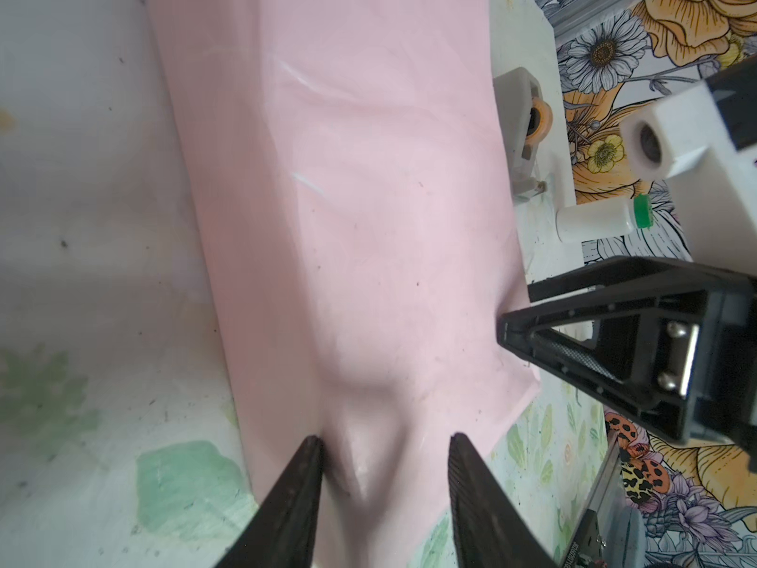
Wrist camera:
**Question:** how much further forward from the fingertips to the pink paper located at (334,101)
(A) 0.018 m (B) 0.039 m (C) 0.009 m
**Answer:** (B) 0.039 m

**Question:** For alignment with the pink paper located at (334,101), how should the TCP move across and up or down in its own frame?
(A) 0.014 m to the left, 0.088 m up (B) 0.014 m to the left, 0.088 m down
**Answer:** (A) 0.014 m to the left, 0.088 m up

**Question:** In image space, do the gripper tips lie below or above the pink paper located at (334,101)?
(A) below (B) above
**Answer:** (A) below

